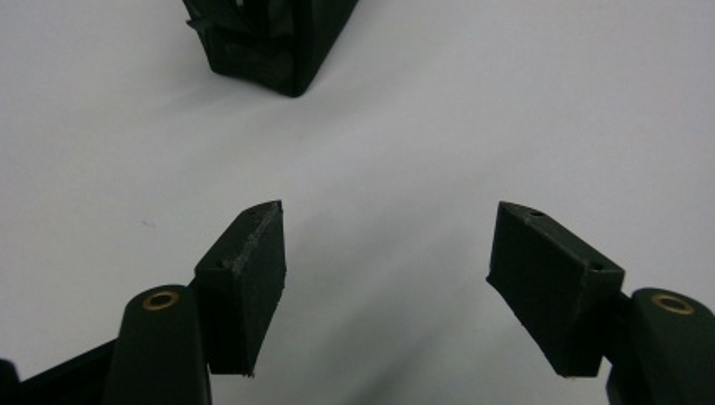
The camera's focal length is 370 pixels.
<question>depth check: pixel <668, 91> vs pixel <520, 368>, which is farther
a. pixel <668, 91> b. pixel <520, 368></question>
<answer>a. pixel <668, 91></answer>
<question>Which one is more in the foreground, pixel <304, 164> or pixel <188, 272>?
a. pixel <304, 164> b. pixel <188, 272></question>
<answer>b. pixel <188, 272></answer>
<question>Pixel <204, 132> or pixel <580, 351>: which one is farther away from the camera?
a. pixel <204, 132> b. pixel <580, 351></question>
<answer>a. pixel <204, 132></answer>
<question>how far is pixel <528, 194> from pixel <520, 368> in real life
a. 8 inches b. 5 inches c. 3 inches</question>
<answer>c. 3 inches</answer>
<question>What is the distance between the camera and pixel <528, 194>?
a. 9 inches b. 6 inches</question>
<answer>b. 6 inches</answer>
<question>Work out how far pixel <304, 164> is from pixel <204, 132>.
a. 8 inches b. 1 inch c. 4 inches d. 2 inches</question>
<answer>d. 2 inches</answer>
